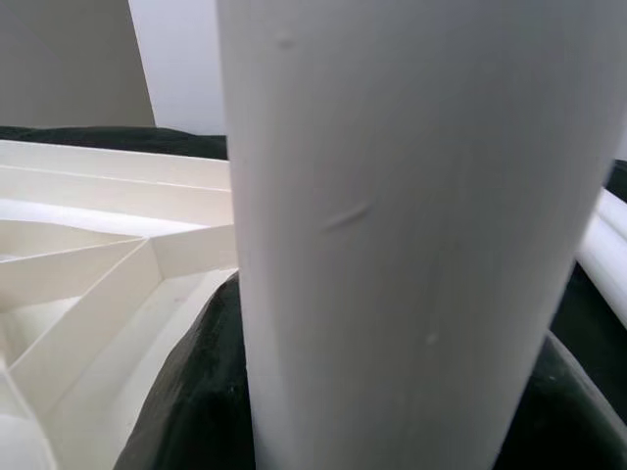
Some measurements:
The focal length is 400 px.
Operator: What's the depth of the leg at pixel (392, 234) in this frame? (Unit: centimeters) Leave out the unit.
Robot: 4.9
Operator: Pixel (307, 239) and pixel (234, 286): which of them is farther from the lens?
Robot: pixel (234, 286)
Operator: Where along the depth axis is pixel (107, 348), counting from the camera? (Unit: centimeters) Leave out the unit.
Robot: 21.8
Operator: Q: distance between the leg at pixel (392, 234) and pixel (488, 299)? (Unit: centimeters) Leave out the unit.
Robot: 1.7
Operator: depth from camera for pixel (586, 396)
(Unit: centimeters) Leave out the unit.
Robot: 6.0
